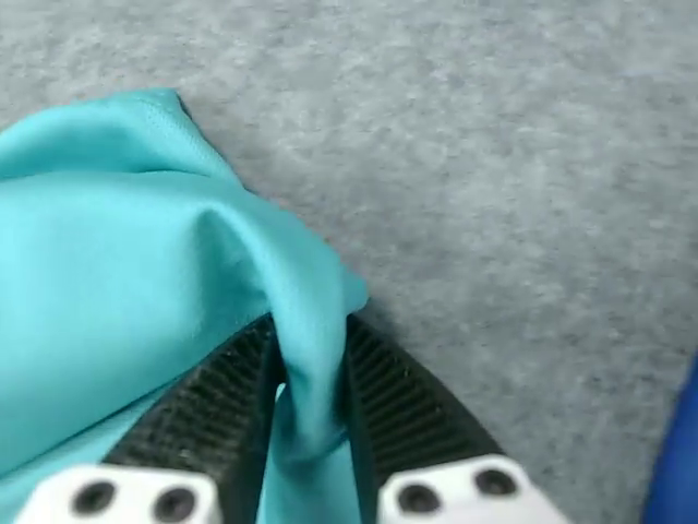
If you measured straight from the point at (83, 501) to the point at (370, 179) with a ruler, what would you get? No need to be exact. Answer: 11 centimetres
checking depth order, the point at (533, 463) or the point at (252, 445) nearer the camera? Answer: The point at (252, 445)
please estimate depth for the point at (259, 149)
No need to be exact. Answer: 16 centimetres
Which one's nearer, the point at (83, 501) or the point at (572, 192)? Answer: The point at (83, 501)
Q: distance between the point at (259, 149) and the point at (572, 192)? No need to be exact. Answer: 10 centimetres
Report the depth value at the point at (370, 179). No need to be exact. Answer: 16 centimetres
